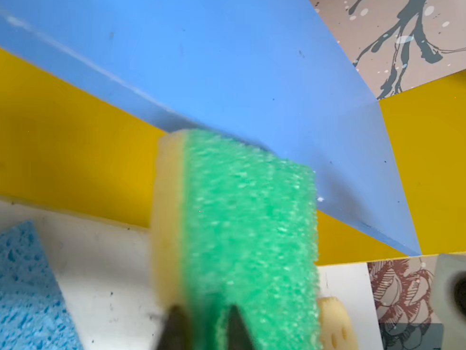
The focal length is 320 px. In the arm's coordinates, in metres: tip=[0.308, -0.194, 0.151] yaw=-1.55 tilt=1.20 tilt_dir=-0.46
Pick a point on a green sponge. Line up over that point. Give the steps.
Green sponge: pixel (235, 251)
Spot straight below the gripper: (200, 321)
Error right in the picture ≈ 0.005 m
Error up in the picture ≈ 0.018 m
Picture right, in the arm's axes = (cos(yaw), sin(yaw)) = (cos(-1.55), sin(-1.55)) = (0.021, -1.000)
Picture up, in the arm's axes = (-sin(yaw), cos(yaw)) = (1.000, 0.021)
Move = error right × picture right + error up × picture up = 0.005 × (0.021, -1.000) + 0.018 × (1.000, 0.021) = (0.018, -0.005) m
Goal = tip + move = (0.308, -0.194) + (0.018, -0.005) = (0.326, -0.199) m
Length of the move = √(0.018² + (-0.005)²) = 0.019 m
Lined up to begin with (within 0.02 m)? 0.019 < 0.02, so yes
